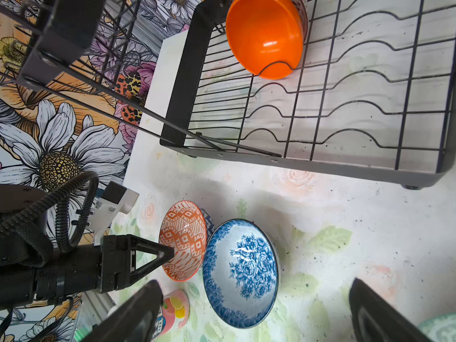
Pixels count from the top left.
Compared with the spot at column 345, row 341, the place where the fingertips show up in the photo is higher.
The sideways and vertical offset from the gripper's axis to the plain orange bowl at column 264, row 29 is 18 millimetres right and 145 millimetres up.
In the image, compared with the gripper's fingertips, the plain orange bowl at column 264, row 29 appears higher.
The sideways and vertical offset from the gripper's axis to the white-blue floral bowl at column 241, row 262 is 16 millimetres left and 140 millimetres down.
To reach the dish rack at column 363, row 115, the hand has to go right.
